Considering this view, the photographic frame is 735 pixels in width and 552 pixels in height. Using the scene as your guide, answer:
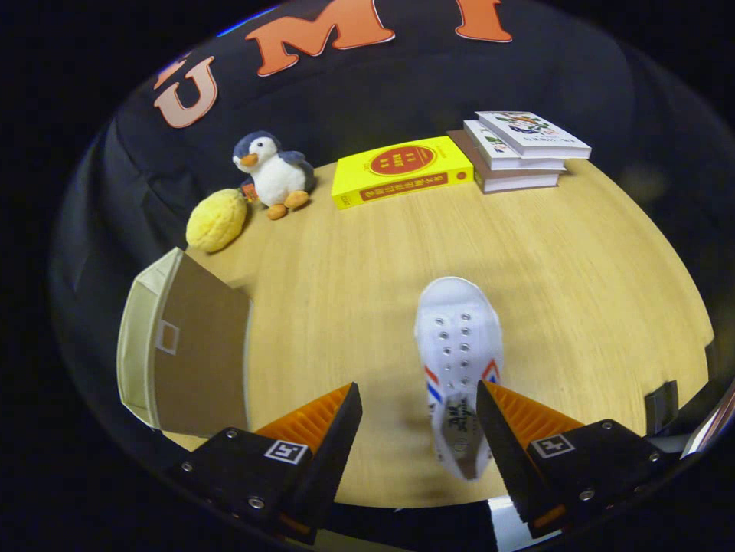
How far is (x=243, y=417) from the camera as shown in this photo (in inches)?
10.78

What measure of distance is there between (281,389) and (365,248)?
26.6 centimetres

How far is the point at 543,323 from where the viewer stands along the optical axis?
23.4cm

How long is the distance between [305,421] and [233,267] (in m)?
0.471

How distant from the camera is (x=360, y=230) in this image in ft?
1.357

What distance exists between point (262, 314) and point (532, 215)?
0.464 m

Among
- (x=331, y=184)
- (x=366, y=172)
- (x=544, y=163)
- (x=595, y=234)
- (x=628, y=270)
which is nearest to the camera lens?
(x=628, y=270)

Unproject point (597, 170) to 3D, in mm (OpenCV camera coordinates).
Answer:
(492, -289, 333)

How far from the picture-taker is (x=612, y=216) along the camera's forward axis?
0.881 ft

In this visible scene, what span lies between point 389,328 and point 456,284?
10.3cm

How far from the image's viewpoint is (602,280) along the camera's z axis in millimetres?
228

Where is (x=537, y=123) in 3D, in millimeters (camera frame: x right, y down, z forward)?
(336, -389, 346)

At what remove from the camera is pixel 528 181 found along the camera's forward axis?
0.341 meters

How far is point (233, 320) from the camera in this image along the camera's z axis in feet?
1.113

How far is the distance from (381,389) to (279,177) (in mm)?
475

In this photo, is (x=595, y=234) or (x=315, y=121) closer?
(x=595, y=234)

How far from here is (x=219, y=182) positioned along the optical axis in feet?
2.541

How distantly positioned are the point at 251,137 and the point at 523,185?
0.535 m

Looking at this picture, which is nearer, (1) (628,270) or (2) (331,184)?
(1) (628,270)

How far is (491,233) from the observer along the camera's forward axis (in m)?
0.328

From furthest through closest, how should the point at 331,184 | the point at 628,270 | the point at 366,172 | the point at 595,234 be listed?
the point at 331,184, the point at 366,172, the point at 595,234, the point at 628,270

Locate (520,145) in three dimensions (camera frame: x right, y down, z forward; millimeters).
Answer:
(236, -255, 305)

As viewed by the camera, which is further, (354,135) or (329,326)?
(354,135)
